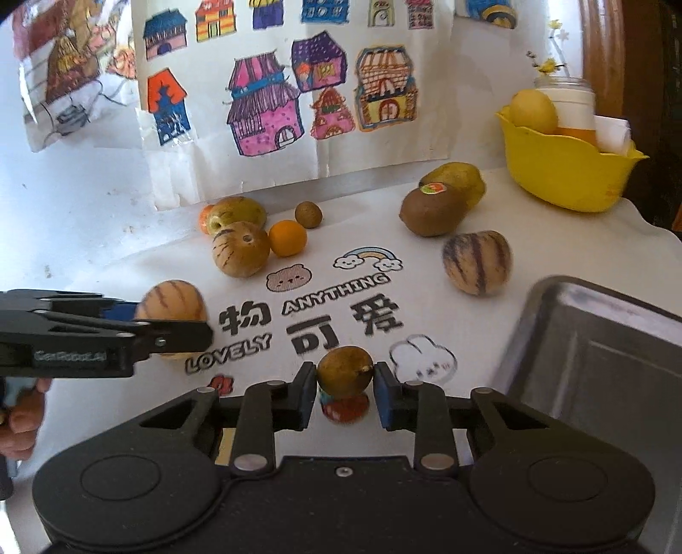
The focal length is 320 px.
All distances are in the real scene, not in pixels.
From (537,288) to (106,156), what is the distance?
0.428m

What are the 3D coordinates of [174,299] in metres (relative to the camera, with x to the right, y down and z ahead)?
(-0.106, 0.004, 0.179)

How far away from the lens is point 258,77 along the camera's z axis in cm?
25.9

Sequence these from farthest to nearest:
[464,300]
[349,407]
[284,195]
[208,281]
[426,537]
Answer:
[284,195] → [208,281] → [464,300] → [349,407] → [426,537]

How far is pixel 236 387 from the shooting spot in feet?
0.603

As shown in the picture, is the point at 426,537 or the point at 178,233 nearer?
the point at 426,537

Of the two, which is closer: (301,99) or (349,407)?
(349,407)

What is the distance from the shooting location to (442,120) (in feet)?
1.162

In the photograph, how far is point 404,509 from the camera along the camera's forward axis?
0.044 m

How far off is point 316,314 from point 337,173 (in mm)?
194

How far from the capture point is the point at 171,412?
0.242 feet

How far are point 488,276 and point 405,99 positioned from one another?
0.812ft

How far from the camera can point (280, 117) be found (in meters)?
0.292

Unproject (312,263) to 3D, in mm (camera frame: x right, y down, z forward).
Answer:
(-28, -26, 277)

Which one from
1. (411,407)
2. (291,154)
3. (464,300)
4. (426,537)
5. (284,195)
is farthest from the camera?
(284,195)

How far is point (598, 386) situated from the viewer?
0.146 m

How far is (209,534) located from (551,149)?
376 millimetres

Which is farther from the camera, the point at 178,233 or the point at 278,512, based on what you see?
the point at 178,233

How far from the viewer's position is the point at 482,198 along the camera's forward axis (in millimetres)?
344

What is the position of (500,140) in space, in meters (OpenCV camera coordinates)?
(0.231, -0.228, 0.394)

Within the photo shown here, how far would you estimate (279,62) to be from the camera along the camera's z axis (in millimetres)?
255

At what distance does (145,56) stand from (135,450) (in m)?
0.337

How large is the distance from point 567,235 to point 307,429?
31.3cm
